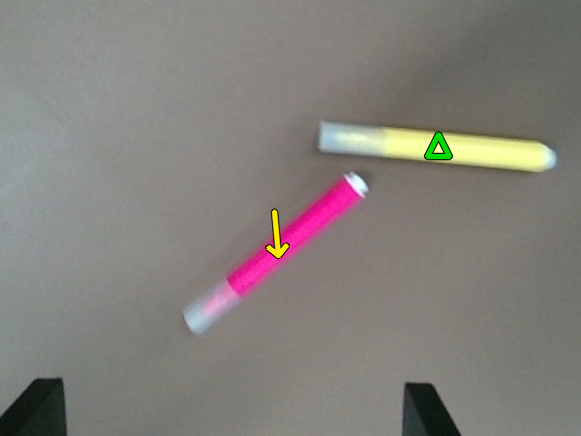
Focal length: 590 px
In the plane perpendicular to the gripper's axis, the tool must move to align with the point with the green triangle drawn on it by 4 inches to the right and 2 inches up.
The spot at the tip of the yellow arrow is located 7 inches from the end effector's fingertips.
